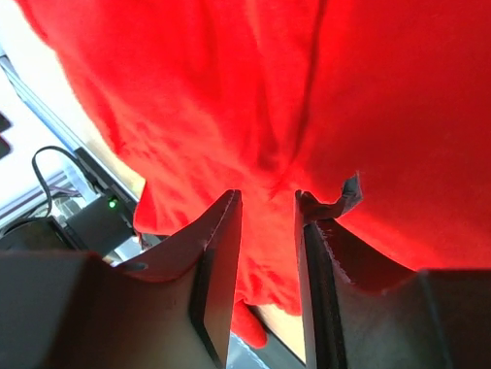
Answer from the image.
the red cloth @ column 265, row 57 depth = 0.124 meters.
